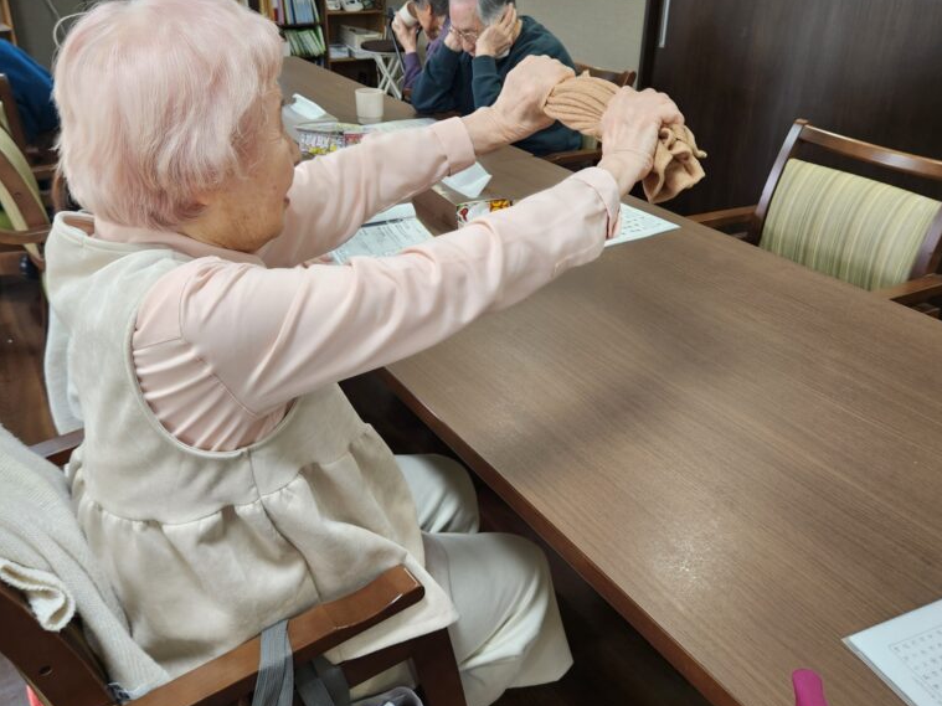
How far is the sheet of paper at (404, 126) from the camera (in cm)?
250.7
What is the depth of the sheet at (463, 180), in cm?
199.2
